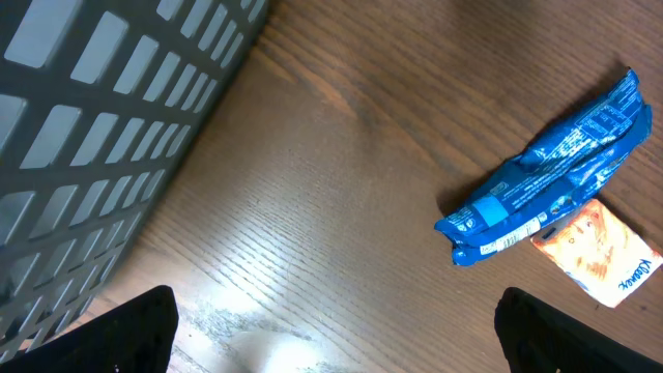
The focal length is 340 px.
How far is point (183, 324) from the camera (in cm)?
29.8
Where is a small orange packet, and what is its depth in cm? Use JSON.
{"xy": [595, 248], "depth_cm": 25.1}
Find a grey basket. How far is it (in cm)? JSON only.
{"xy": [118, 68], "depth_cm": 13.3}
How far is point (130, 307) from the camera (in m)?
0.081
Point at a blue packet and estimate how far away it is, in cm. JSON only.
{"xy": [549, 179], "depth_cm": 25.5}
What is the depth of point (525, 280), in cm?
28.5
